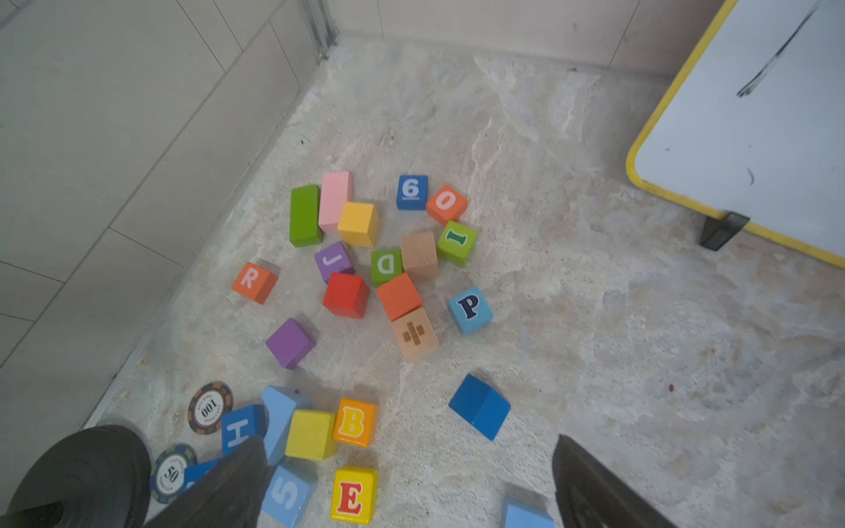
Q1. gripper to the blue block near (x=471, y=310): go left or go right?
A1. right

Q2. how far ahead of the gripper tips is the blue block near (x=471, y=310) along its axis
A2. approx. 13.9 centimeters

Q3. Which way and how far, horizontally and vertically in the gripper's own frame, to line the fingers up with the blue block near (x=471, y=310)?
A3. 4.7 centimeters right, 4.5 centimeters down

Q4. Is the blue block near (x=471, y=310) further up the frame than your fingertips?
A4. yes

